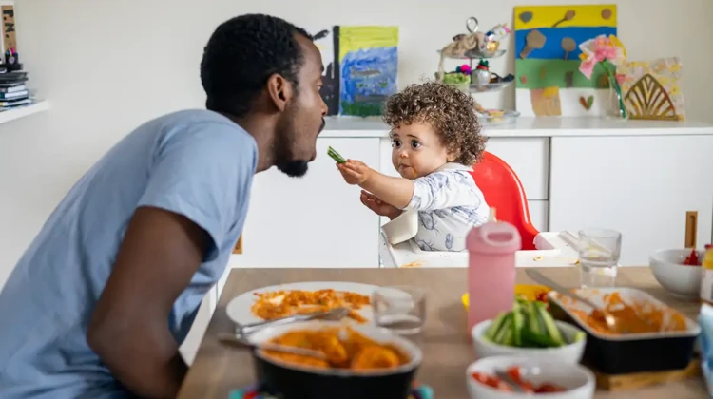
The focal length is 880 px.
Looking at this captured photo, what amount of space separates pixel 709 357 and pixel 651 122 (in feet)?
8.10

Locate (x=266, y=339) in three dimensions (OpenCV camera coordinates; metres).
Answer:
(-0.11, 0.18, 1.12)

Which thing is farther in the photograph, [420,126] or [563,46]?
[563,46]

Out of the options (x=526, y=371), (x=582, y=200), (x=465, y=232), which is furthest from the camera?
(x=582, y=200)

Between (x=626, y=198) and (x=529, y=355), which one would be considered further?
(x=626, y=198)

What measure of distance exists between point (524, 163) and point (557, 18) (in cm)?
74

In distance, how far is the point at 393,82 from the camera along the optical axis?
3.58m

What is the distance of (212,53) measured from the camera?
1.51m

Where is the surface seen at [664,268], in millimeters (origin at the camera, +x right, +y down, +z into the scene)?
(513, 115, 1474)

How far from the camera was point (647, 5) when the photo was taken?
11.8ft

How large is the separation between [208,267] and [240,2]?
7.83ft

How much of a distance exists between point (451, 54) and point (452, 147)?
1029 mm

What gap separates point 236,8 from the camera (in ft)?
11.7

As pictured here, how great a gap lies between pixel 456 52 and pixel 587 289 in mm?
2142

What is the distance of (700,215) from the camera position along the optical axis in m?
3.26

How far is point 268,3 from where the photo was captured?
3.58 meters

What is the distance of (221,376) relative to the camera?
1.16 metres

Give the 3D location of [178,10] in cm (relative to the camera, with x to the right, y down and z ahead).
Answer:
(-72, -76, 357)

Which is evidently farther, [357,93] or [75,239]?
[357,93]

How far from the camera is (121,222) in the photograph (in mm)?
1337

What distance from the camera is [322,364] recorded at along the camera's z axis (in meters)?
1.05

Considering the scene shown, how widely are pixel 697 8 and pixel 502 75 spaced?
32.8 inches

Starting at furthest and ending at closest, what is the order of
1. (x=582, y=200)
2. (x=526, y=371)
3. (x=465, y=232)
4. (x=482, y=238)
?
(x=582, y=200), (x=465, y=232), (x=482, y=238), (x=526, y=371)
